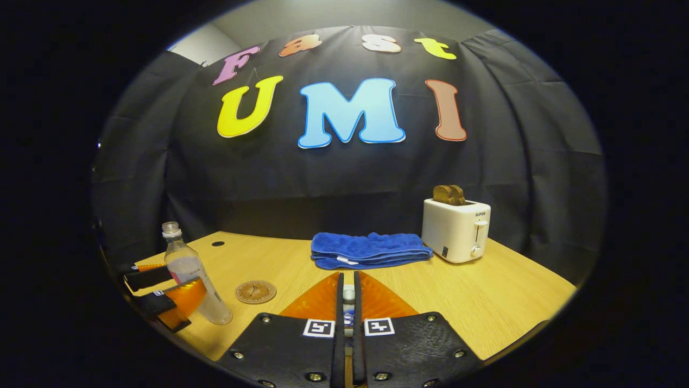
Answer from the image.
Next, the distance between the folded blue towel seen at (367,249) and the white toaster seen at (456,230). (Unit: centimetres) Approx. 24.7 cm
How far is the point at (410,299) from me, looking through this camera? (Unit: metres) Approx. 0.250 m
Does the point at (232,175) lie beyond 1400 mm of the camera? No
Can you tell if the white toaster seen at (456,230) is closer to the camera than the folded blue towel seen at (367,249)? Yes
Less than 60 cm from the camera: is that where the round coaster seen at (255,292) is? Yes
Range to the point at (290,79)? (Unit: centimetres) Approx. 59.6 cm
